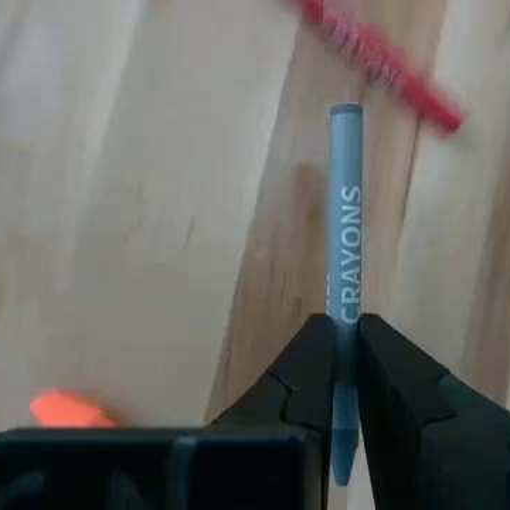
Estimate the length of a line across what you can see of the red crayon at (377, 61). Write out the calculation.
Real size ≈ 1.2 cm
Edge pixels: (365, 74), (392, 46)
Apparent size = sqrt((392 - 365)^2 + (74 - 46)^2) = 39 px
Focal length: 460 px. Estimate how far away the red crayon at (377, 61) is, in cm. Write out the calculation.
Distance from the camera = focal length * real size / apparent size = 460 * 1.2 / 39 = 14.2 cm
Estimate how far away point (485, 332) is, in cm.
13.9
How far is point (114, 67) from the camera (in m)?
0.12
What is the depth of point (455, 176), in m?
0.14
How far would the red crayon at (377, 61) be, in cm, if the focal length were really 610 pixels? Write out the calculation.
Distance from the camera = focal length * real size / apparent size = 610 * 1.2 / 39 = 18.8 cm
